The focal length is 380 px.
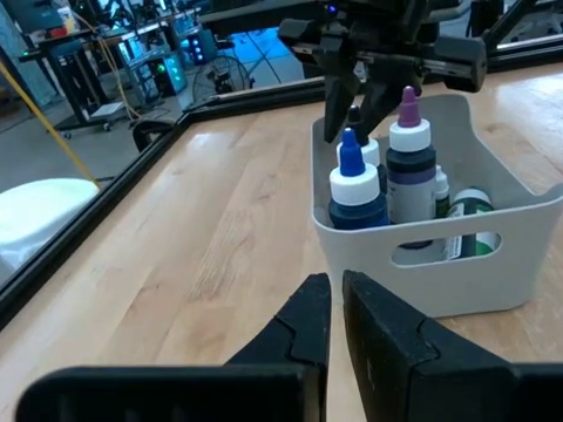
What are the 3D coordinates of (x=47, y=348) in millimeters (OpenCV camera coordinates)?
(-180, 106, 296)

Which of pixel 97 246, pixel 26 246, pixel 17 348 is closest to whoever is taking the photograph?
pixel 17 348

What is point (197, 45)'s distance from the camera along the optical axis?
14.358ft

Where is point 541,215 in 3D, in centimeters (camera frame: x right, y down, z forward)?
(13.0, 0.2, 18.3)

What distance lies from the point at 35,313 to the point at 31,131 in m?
5.344

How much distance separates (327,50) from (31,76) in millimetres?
5655

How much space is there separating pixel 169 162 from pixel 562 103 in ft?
1.758

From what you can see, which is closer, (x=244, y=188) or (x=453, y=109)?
(x=453, y=109)

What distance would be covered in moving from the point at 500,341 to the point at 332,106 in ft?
0.716

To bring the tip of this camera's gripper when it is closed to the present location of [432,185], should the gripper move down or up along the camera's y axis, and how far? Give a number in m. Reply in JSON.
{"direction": "up", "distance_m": 0.038}

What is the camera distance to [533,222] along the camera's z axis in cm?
18.6

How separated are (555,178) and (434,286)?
0.682 ft

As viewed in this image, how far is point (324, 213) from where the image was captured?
0.248 metres

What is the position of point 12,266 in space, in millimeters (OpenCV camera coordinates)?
(-751, 156, 1080)

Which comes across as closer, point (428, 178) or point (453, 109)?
point (428, 178)

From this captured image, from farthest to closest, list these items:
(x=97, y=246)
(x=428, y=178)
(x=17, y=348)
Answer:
(x=97, y=246) → (x=17, y=348) → (x=428, y=178)

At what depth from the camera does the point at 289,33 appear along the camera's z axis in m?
0.340

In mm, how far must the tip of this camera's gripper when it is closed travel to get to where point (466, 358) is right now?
53

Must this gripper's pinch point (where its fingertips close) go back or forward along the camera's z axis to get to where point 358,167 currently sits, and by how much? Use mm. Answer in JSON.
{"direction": "forward", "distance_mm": 99}

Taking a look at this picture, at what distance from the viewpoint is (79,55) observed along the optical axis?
147.89 inches

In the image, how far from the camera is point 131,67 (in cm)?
409.1

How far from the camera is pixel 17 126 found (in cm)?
520.6

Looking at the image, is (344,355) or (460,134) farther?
(460,134)

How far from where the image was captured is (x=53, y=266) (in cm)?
39.2

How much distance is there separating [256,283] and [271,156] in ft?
0.815

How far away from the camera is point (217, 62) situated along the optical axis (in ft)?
11.149

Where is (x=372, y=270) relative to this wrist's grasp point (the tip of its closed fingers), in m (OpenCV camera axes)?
(0.037, 0.013, 0.105)
